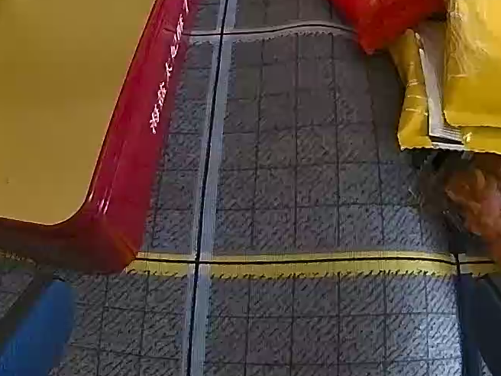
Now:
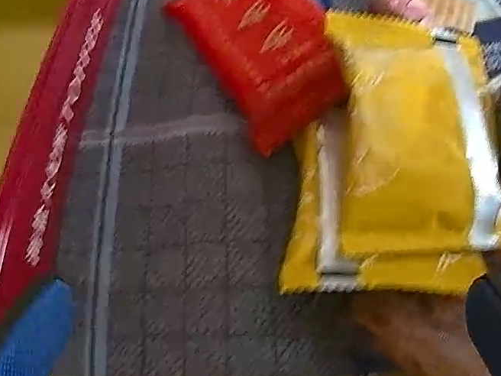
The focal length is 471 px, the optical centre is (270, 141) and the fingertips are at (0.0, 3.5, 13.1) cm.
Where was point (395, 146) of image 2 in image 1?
[487, 43]
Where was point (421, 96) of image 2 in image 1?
out of view
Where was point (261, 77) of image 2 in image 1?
out of view
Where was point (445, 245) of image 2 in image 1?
out of view
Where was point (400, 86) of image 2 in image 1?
[488, 0]
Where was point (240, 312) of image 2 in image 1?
[350, 184]
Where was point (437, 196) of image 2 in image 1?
out of view
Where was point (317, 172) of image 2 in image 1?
[418, 64]
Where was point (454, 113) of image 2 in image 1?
out of view
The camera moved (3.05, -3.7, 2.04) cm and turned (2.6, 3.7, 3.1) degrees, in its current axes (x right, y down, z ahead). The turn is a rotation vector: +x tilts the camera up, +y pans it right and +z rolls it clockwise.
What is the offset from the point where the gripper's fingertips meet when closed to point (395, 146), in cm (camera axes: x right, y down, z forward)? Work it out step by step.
Match in image 1: (487, 43)
Lens distortion: too large to triangulate
Estimated depth ≈ 15.7 cm
Right of the camera = (x - centre x) * depth / focal length = (395 - 270) * 15.7 / 471 = 4.2 cm
Down from the camera = (y - centre y) * depth / focal length = (146 - 141) * 15.7 / 471 = 0.2 cm
From the fingertips = (right, down, depth) - fingertips = (4.2, 0.2, 15.7) - (0.0, 3.5, 13.1) = (4.2, -3.3, 2.6) cm
Would the fingertips close on that exact spot? no
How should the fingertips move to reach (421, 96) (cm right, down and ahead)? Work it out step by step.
Match in image 1: out of view, so can't triangulate
Estimated depth ≈ 17.0 cm
Right of the camera ≈ 5.7 cm
Down from the camera ≈ -1.7 cm
From the fingertips = (right, down, depth) - fingertips = (5.7, -1.7, 17.0) - (0.0, 3.5, 13.1) = (5.7, -5.2, 3.9) cm
Would the fingertips close on that exact spot? no
